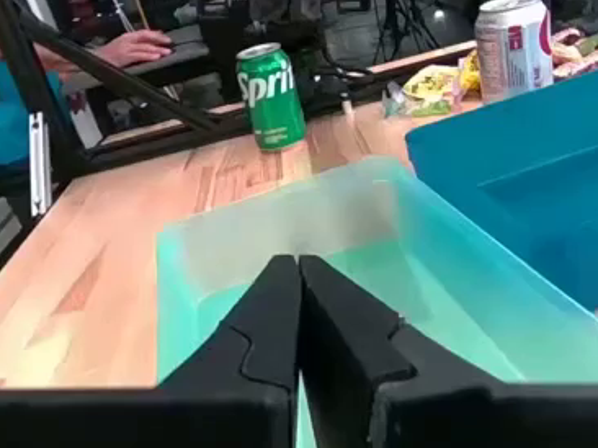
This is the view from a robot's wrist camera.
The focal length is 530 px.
Estimate the green can's real width, not how big it looks in the image. (in mm) Format: JSON
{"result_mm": 58}

Which one is less deep in the scene, the green can or the blue bin at (530, 161)? Format: JSON
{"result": "blue bin"}

Could you tell me how long the green can is in the real world? (in mm) Format: JSON
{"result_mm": 122}

